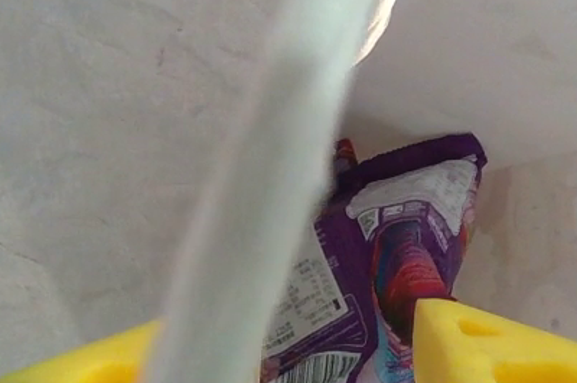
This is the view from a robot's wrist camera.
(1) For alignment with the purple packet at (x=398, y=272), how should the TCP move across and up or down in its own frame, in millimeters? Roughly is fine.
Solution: 27 right and 75 down
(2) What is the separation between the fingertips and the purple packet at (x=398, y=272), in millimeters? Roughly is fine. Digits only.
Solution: 127
